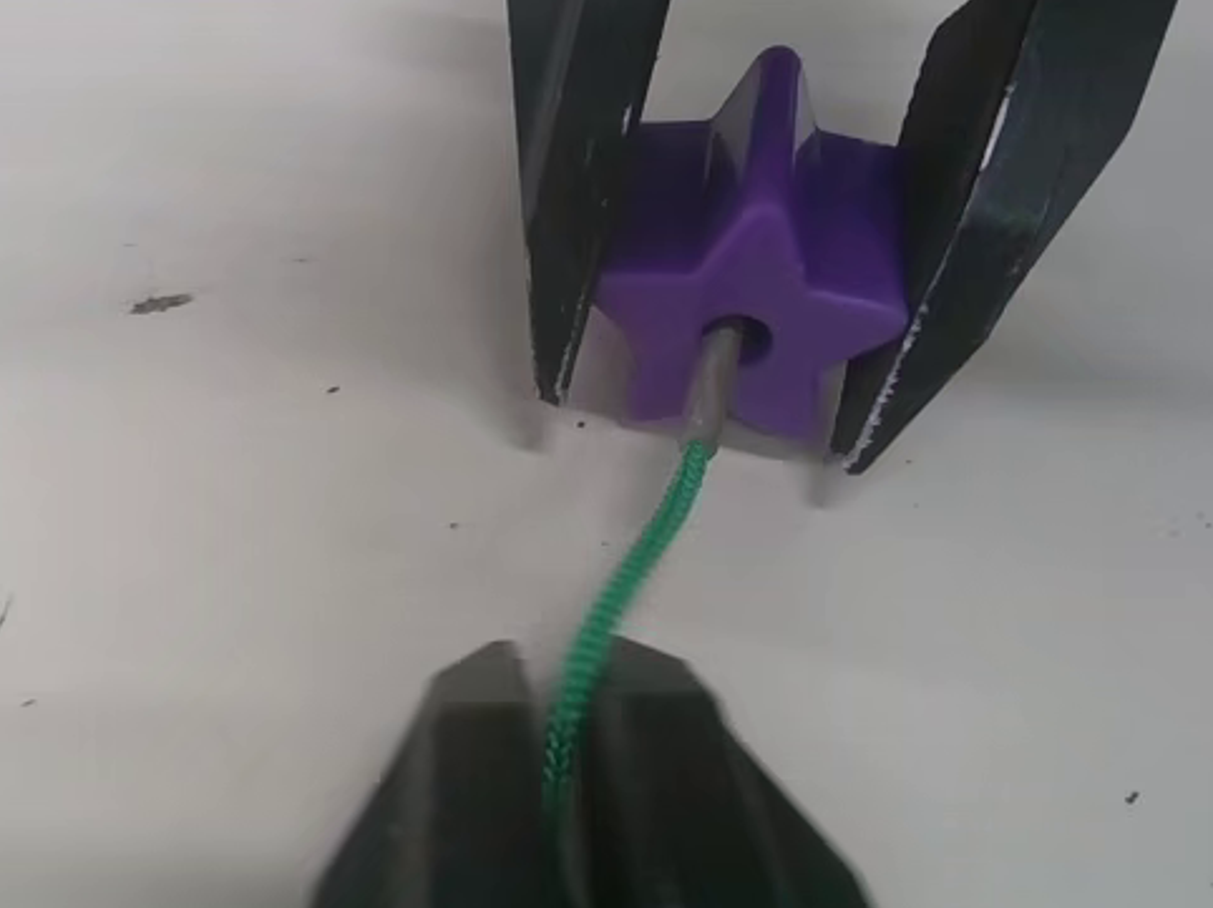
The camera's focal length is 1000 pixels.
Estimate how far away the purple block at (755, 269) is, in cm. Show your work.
Real span ~ 3.7 cm
Edges: (736, 417), (786, 48)
Span in pixels = sqrt((786 - 736)**2 + (417 - 48)**2) = 372 px
Distance = focal length * real span / span in pixels = 1000 * 3.7 / 372 = 9.9 cm
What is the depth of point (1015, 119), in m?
0.09
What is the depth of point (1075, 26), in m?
0.09
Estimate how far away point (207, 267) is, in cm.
12.8
